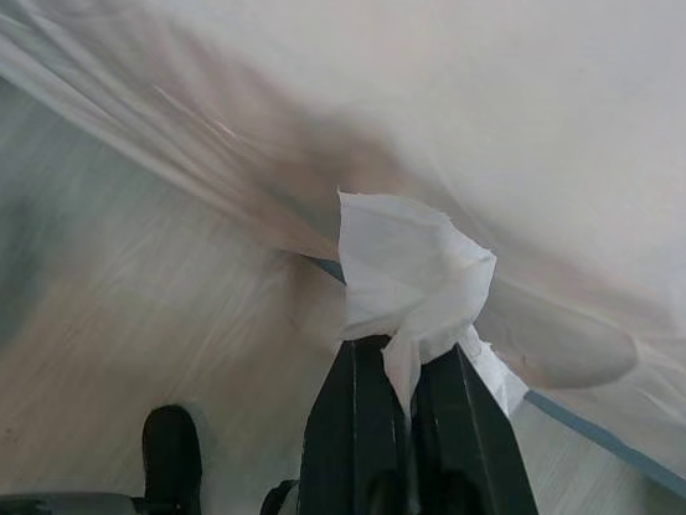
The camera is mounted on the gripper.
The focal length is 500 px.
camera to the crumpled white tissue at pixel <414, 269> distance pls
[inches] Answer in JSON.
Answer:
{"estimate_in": 3.4}
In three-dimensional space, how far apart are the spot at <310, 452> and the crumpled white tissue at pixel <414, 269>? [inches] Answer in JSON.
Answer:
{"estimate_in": 1.4}
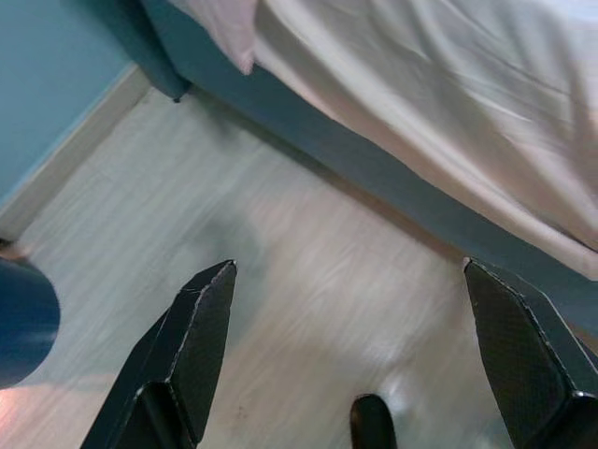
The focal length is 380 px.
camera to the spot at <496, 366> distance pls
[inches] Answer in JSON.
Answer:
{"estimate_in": 3.5}
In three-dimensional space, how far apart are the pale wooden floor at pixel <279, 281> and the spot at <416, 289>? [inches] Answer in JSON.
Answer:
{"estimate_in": 9.6}
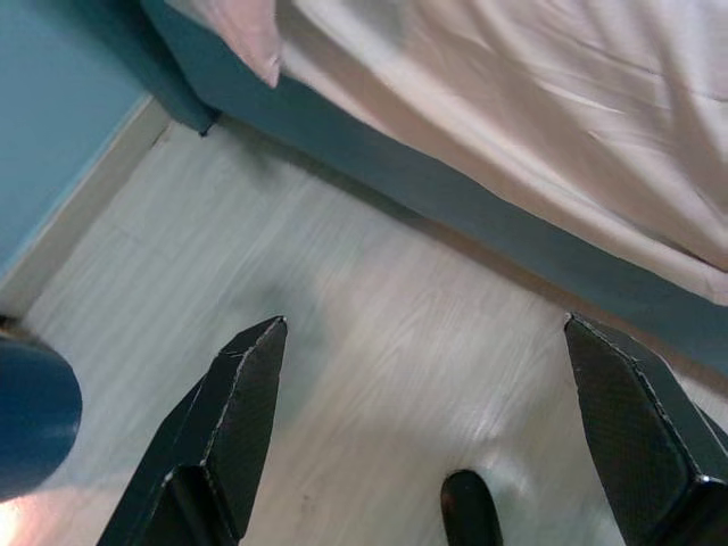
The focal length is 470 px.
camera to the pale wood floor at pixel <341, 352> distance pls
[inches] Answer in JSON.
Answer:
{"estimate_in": 26.7}
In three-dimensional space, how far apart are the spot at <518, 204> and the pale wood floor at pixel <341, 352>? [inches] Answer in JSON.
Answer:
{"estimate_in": 14.6}
